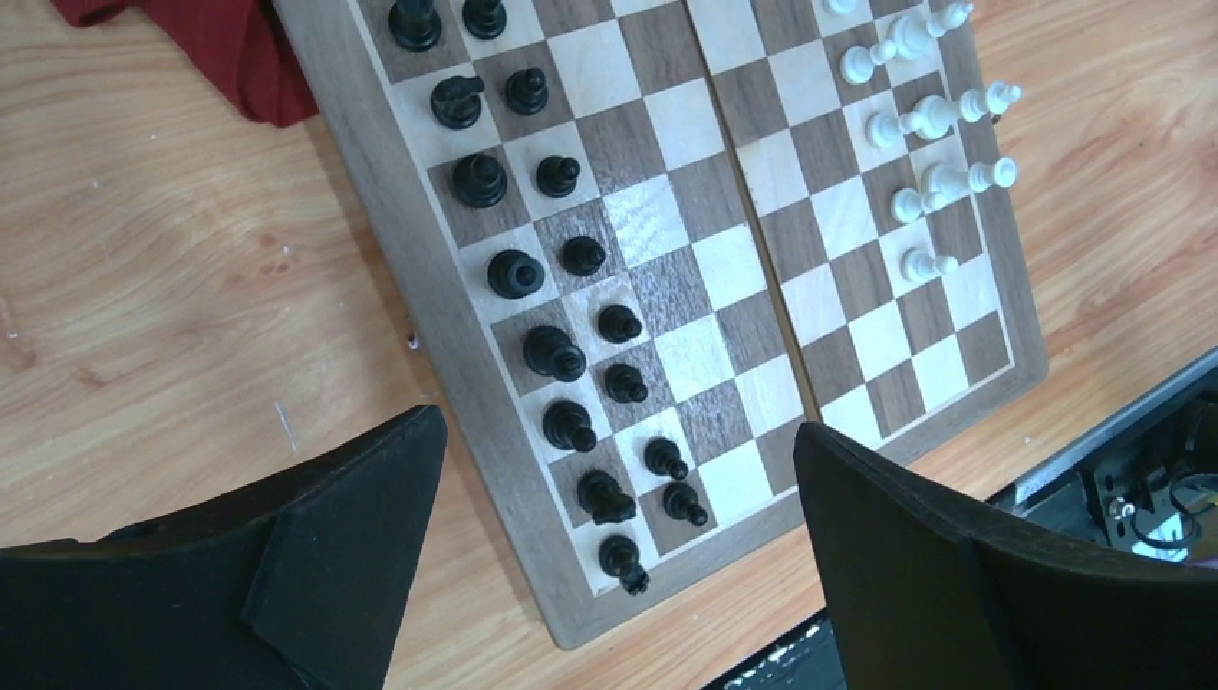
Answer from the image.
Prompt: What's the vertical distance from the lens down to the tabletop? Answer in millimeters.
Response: ~267 mm

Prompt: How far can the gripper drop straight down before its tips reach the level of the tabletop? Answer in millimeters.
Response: ~128 mm

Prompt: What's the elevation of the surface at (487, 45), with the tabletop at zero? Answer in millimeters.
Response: ~27 mm

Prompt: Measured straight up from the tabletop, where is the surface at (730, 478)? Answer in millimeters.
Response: ~26 mm

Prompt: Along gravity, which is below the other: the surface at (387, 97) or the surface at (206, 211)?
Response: the surface at (206, 211)

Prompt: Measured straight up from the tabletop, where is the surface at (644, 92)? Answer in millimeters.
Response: ~27 mm

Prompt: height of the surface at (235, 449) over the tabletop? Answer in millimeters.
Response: ~0 mm

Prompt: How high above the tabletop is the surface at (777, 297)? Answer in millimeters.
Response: ~26 mm

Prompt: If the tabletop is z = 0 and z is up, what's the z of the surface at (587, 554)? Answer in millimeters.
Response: ~25 mm

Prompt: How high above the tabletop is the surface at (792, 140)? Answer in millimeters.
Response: ~27 mm

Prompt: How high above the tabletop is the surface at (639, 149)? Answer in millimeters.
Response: ~27 mm

